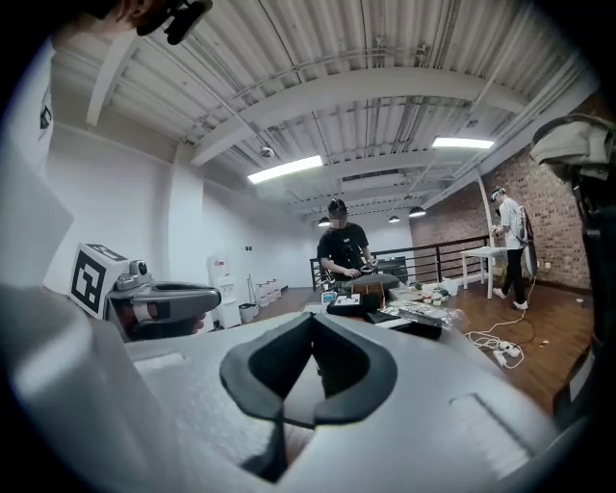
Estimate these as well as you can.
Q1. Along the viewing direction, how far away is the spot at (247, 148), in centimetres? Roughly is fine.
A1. The depth is 213 centimeters.

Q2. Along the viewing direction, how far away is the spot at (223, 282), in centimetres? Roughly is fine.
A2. The depth is 212 centimeters.

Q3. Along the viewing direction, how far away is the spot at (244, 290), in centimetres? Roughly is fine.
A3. The depth is 291 centimeters.

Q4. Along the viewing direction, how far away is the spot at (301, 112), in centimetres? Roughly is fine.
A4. The depth is 125 centimeters.

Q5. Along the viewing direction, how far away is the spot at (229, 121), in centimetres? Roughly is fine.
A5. The depth is 140 centimeters.

